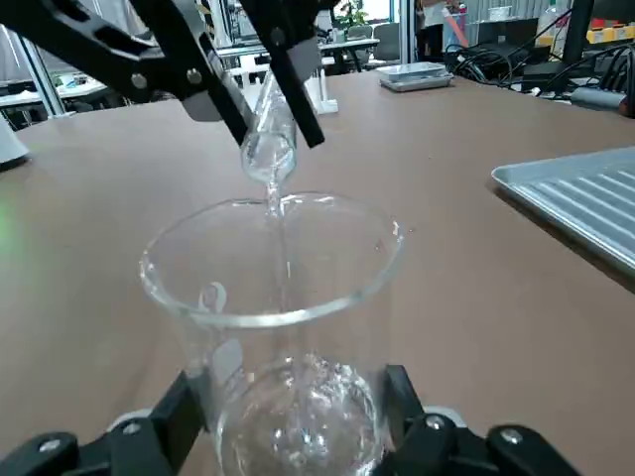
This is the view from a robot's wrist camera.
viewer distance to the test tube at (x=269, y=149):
17 cm
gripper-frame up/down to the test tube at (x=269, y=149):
Up 9 cm
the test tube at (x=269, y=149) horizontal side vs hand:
Left
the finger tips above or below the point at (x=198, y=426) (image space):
Above
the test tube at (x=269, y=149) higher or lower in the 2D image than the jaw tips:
Higher
